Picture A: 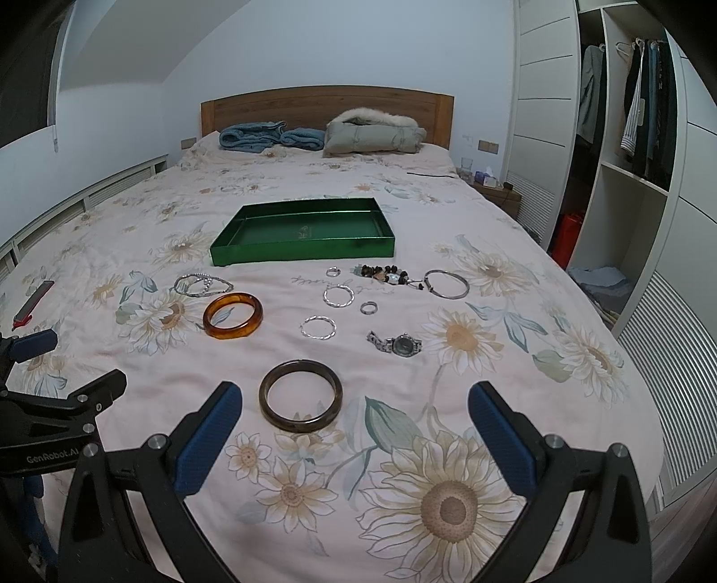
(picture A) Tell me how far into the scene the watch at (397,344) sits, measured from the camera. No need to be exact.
About 28cm from the camera.
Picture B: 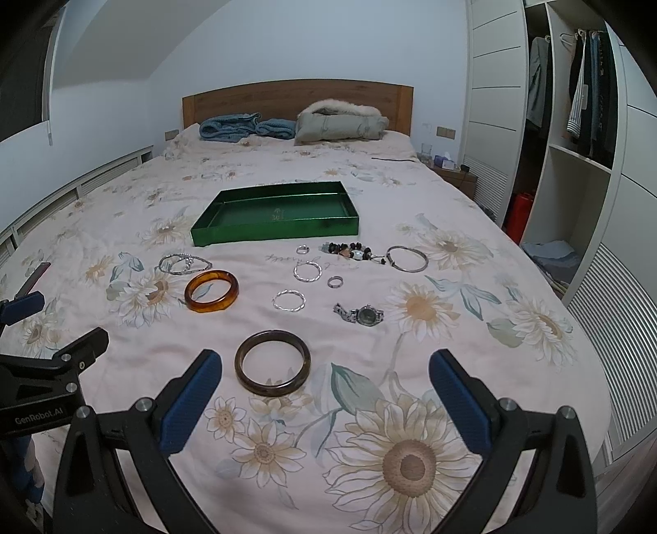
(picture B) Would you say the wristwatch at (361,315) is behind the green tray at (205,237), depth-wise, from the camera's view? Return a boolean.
False
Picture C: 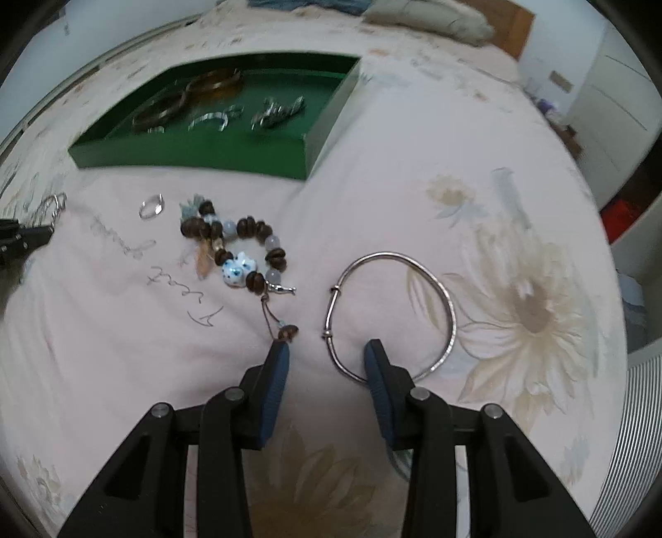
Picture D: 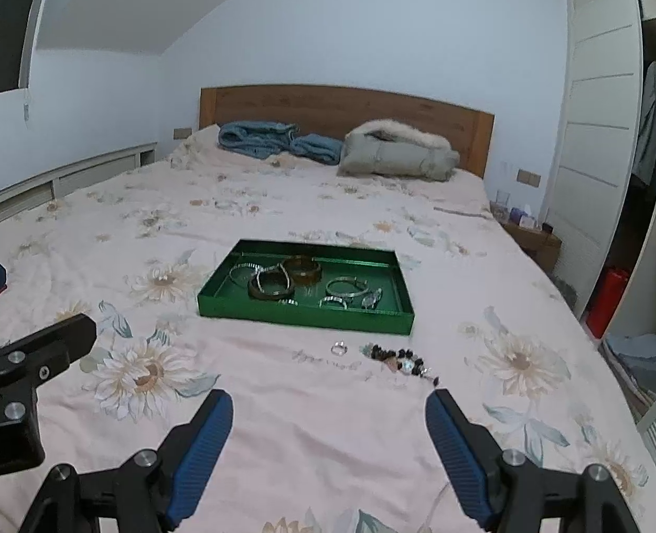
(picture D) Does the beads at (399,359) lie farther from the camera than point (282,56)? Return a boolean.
False
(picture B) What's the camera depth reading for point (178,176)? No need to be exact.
About 88cm from the camera.
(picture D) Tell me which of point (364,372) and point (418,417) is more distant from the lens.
Probably point (364,372).
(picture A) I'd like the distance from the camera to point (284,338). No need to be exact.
29cm, roughly.
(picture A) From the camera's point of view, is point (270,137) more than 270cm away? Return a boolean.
False
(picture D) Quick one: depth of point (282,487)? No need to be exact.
Its depth is about 22cm.
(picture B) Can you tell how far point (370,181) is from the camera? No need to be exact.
Around 73cm.
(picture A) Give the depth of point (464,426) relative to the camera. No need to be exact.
Maybe 21cm.
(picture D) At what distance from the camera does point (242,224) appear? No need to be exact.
Point (242,224) sits about 76cm away.
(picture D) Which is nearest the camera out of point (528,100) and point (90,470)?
Point (90,470).
